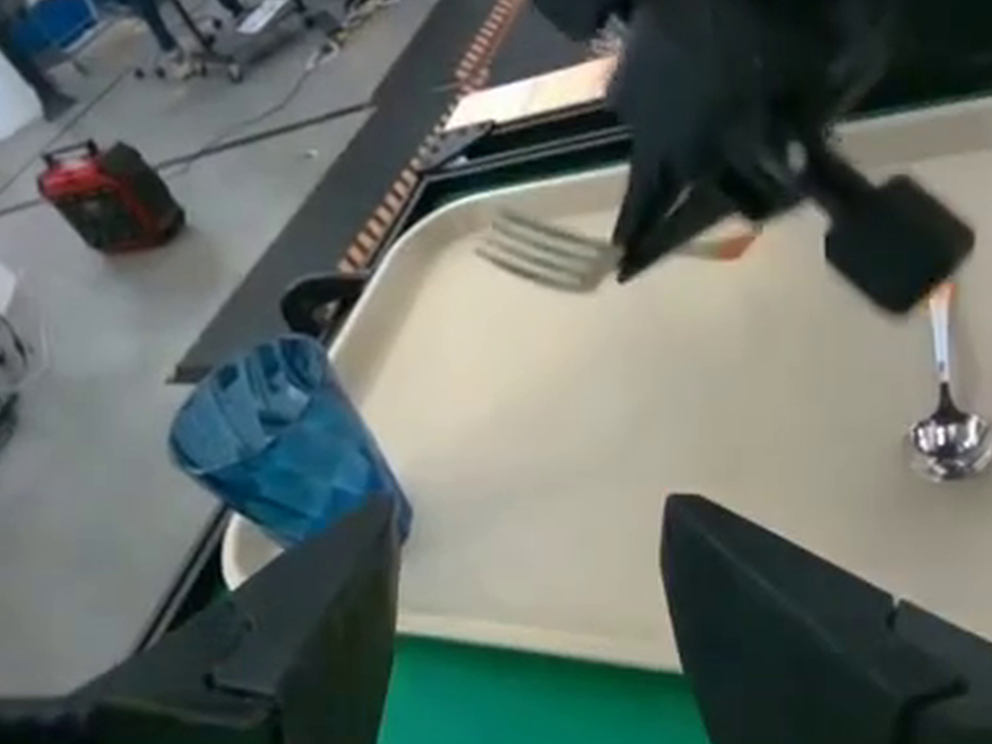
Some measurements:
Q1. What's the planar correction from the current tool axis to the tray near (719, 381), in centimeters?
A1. 12.5 centimeters right, then 9.5 centimeters down

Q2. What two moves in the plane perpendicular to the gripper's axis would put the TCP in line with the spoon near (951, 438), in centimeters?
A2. 19.5 centimeters right, then 8.6 centimeters down

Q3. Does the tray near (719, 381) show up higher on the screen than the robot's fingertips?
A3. yes

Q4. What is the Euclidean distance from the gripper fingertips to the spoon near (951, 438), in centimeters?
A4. 30.9 centimeters

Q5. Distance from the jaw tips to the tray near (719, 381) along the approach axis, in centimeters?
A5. 31.6 centimeters

